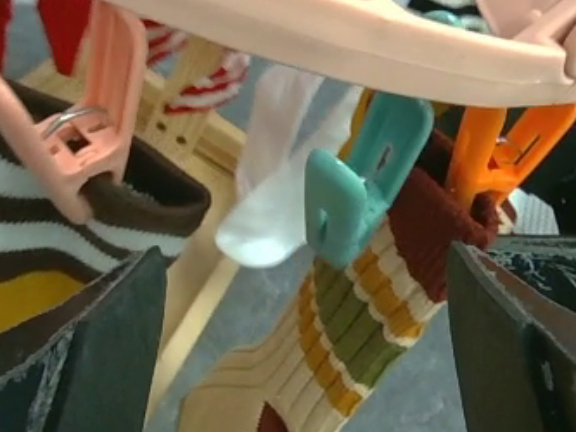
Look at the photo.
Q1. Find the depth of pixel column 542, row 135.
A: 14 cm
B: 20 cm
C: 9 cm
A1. B

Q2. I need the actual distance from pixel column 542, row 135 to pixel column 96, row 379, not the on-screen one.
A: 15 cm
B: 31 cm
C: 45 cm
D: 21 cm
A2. A

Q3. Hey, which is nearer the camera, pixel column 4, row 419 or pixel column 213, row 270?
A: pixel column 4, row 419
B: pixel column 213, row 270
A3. A

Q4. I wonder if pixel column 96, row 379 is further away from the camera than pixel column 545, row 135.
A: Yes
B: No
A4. B

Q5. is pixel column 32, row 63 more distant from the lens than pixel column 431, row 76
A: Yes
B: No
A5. A

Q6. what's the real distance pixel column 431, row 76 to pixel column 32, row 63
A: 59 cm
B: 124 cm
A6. A

